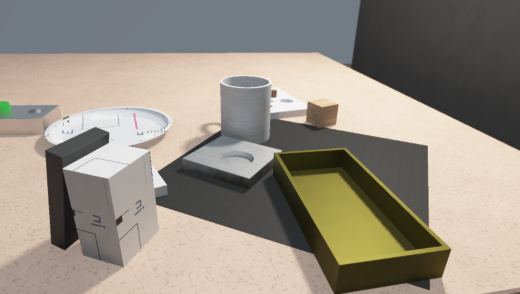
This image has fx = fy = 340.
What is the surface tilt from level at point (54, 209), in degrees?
90

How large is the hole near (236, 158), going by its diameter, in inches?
1.5

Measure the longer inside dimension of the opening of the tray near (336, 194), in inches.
6.3

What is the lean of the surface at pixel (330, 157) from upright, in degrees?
0

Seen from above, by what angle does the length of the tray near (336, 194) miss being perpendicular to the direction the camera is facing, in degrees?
78

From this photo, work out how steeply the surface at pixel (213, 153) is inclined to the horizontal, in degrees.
0

